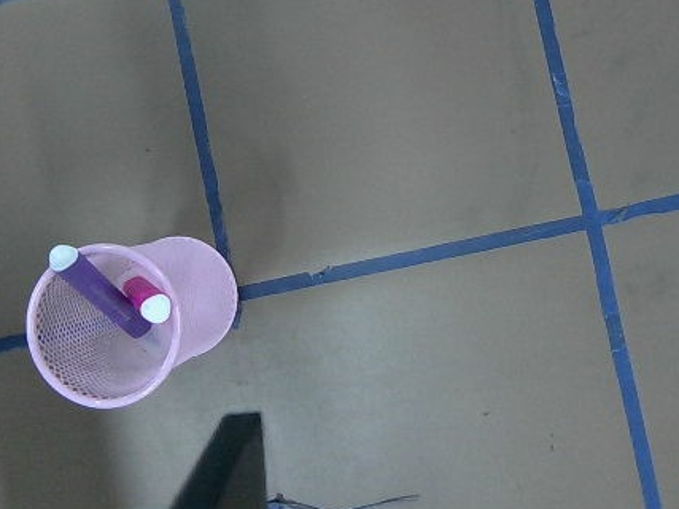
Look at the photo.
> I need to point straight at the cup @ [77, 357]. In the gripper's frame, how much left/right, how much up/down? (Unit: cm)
Left: 22.1 cm, then down: 9.0 cm.
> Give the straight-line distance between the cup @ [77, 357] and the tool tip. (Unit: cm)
Approx. 35.8 cm.
